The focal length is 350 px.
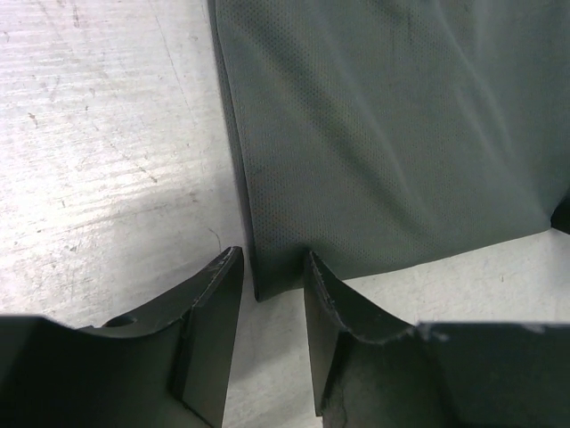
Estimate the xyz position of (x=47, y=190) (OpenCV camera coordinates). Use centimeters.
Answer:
(-8.8, -1.0, 13.0)

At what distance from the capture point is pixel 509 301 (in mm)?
212

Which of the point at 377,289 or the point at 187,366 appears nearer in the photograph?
the point at 187,366

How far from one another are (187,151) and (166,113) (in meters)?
0.02

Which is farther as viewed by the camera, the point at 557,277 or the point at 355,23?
the point at 557,277

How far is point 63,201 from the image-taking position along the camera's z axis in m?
0.13

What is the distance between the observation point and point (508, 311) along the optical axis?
21.1 cm

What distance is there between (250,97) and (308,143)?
0.03 meters

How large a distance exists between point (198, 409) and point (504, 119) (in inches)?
8.89

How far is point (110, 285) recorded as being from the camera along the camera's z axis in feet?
0.45

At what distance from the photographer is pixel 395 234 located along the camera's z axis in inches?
7.17

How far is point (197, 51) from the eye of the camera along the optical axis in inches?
5.82

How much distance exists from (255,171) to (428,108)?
0.345 ft

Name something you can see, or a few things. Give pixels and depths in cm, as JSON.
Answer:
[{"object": "shirt", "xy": [383, 134], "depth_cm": 17.8}]

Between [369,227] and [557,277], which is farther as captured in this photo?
[557,277]

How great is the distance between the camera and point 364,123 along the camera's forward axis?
0.573 ft

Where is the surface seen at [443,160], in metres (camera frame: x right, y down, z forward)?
(0.089, -0.032, 0.193)

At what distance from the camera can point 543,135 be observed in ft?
0.72
